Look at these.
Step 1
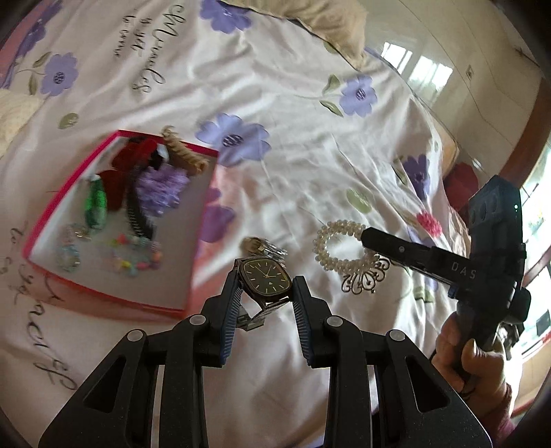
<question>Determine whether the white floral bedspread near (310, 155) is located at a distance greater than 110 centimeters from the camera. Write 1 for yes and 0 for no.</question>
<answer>0</answer>
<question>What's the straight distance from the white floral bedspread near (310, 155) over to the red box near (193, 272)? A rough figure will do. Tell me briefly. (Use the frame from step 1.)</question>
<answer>roughly 38 centimeters</answer>
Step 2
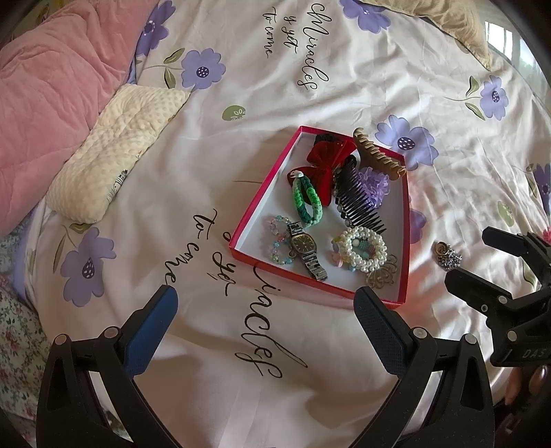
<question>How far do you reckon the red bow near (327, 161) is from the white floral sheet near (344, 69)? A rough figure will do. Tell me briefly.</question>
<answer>Roughly 30 centimeters in a straight line.</answer>
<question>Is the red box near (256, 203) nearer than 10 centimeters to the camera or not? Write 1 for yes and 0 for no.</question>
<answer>0</answer>
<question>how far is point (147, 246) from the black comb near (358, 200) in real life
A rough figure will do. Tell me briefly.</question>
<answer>Roughly 30 centimeters.</answer>
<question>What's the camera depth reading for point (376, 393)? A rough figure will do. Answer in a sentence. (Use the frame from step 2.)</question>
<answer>The depth is 13 centimeters.</answer>
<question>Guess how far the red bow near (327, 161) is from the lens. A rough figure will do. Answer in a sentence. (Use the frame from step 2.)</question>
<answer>I'd estimate 31 centimeters.</answer>
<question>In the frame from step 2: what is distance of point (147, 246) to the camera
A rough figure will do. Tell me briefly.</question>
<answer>Around 28 centimeters.</answer>
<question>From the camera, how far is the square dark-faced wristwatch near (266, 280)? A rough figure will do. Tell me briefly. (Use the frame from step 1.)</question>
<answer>12 centimeters from the camera.</answer>
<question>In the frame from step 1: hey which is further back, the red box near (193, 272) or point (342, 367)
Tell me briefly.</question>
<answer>Farther: the red box near (193, 272)</answer>
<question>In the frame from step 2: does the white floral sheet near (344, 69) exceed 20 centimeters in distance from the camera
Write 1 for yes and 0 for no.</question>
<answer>1</answer>
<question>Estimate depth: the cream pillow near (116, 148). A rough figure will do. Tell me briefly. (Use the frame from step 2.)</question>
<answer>Depth: 36 centimeters.</answer>
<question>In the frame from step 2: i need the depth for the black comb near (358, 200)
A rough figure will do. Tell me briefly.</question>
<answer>Approximately 27 centimeters.</answer>
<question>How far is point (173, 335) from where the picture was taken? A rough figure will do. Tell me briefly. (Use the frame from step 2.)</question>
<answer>18 centimeters, roughly.</answer>
